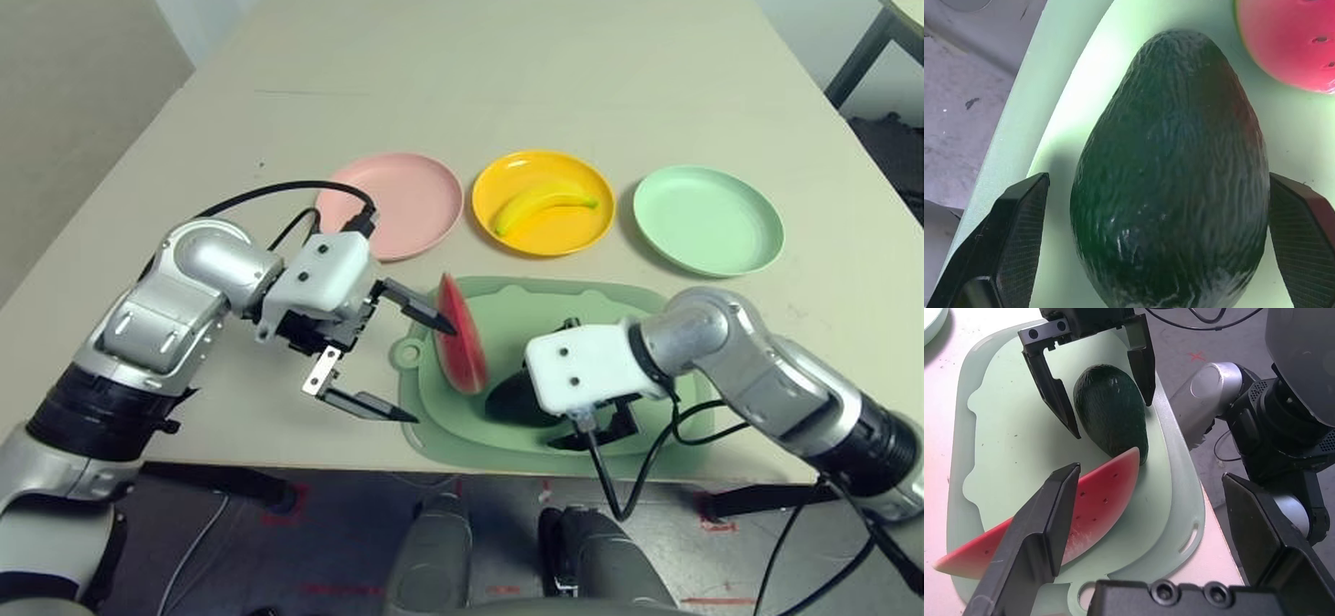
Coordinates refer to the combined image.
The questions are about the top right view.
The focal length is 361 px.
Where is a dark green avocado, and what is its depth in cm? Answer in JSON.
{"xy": [1170, 178], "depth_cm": 9.3}
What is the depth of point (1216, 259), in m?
0.091
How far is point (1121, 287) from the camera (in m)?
0.095
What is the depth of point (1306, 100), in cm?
14.5
